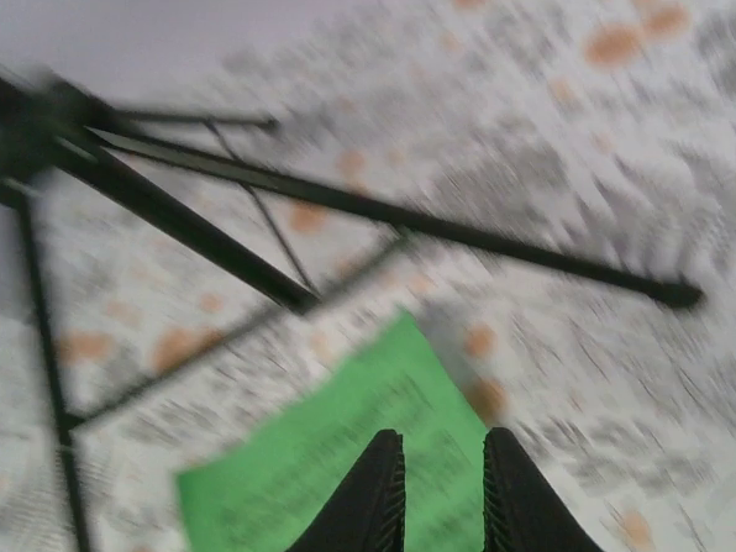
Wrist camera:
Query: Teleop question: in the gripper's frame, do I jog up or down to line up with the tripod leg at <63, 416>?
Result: Go down.
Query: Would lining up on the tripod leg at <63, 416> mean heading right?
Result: No
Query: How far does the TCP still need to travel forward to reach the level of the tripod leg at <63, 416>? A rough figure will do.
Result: 15 cm from the fingertips.
